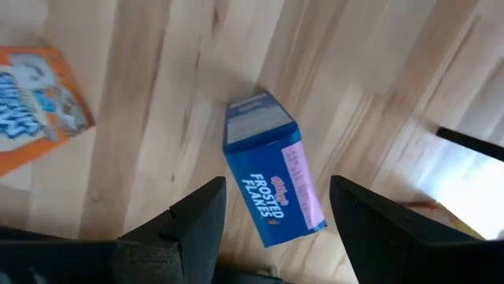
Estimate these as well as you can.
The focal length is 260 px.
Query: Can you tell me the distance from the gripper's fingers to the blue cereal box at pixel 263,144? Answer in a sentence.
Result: The blue cereal box at pixel 263,144 is located 2.9cm from the end effector's fingertips.
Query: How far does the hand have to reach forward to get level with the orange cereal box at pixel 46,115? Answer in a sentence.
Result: Depth-wise, along the approach, the orange cereal box at pixel 46,115 lies in front of the fingers by 8.4cm.
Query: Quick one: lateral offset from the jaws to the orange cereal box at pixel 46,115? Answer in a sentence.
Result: Centering the tool tip on the orange cereal box at pixel 46,115 calls for a sideways translation of 16.6cm left.
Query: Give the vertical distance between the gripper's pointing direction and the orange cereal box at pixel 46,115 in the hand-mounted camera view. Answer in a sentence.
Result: In the gripper's frame, the orange cereal box at pixel 46,115 sits relative to its pointing line, up or down, at 0.9cm up.
